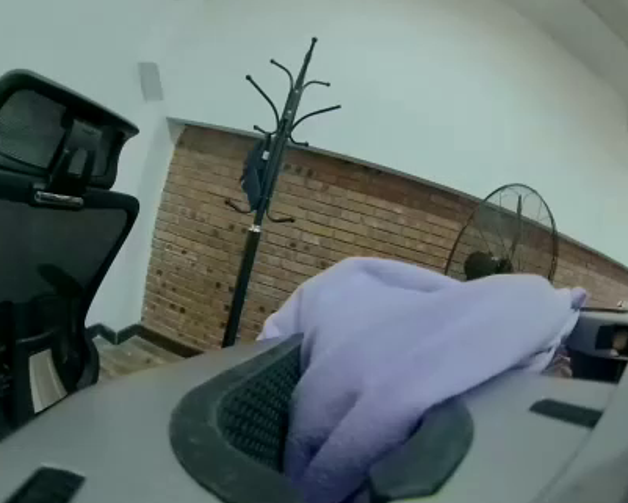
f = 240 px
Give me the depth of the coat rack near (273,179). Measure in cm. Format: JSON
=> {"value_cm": 83.9}
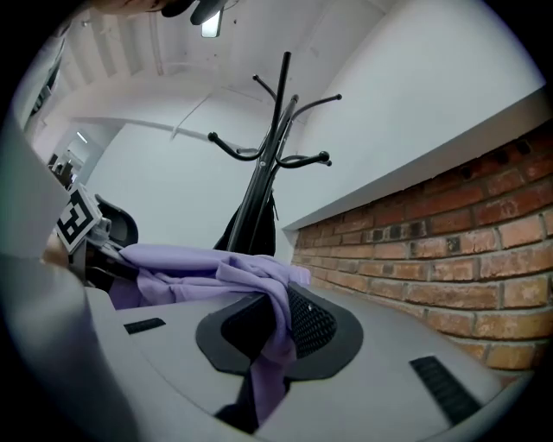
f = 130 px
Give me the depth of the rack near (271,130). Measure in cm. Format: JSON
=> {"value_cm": 24.7}
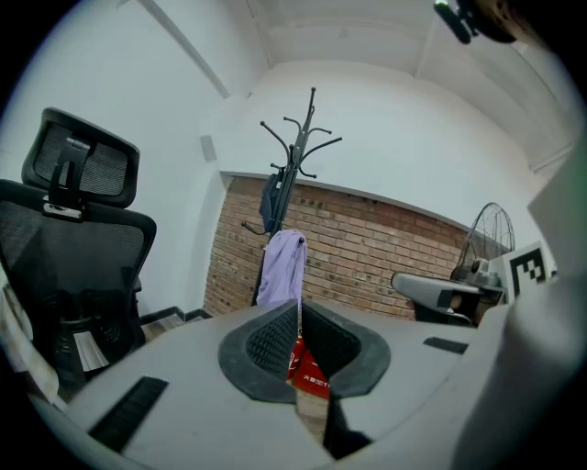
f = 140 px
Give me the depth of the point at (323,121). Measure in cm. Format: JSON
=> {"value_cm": 86.2}
